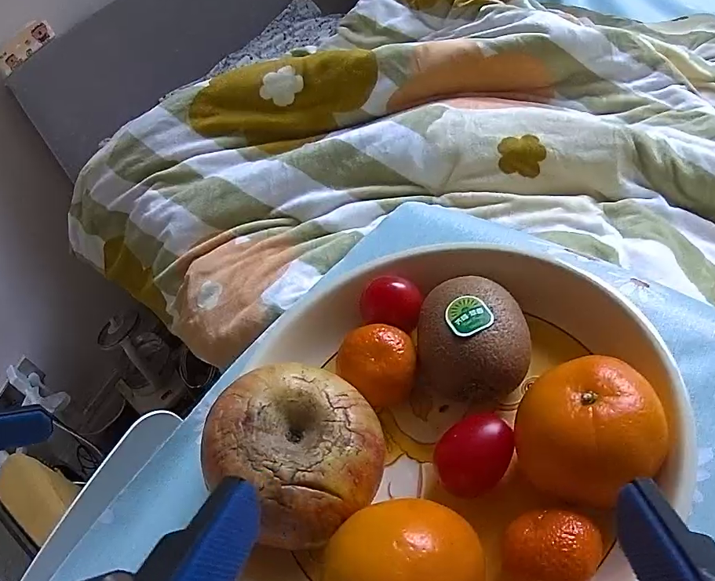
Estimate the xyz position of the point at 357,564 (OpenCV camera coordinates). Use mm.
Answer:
(-2, 80, 126)

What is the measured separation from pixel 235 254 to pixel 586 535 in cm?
62.7

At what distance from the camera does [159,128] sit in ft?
2.63

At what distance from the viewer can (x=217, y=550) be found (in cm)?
8.8

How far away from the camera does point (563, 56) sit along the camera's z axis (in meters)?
0.66

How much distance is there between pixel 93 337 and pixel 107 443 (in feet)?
1.08

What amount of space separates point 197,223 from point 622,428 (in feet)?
2.32

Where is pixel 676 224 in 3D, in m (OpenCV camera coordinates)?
(0.367, -0.090, 0.474)

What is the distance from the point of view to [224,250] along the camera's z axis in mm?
703

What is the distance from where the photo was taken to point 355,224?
0.65m

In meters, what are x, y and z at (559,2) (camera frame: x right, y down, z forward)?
(0.562, -0.903, 1.184)

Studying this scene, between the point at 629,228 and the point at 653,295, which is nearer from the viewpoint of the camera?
the point at 653,295

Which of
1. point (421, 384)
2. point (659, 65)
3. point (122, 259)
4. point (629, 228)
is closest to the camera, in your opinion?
point (421, 384)

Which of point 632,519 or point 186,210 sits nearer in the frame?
point 632,519

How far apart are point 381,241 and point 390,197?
36.6cm

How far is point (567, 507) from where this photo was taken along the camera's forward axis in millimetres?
153

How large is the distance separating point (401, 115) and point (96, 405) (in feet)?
3.70

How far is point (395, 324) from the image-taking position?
22.4 centimetres

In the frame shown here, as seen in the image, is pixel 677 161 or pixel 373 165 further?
pixel 373 165

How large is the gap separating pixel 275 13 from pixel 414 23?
1.721 feet

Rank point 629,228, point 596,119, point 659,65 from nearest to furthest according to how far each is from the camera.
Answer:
point 629,228, point 596,119, point 659,65

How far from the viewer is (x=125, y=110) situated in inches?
39.69

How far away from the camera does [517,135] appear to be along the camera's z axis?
602mm
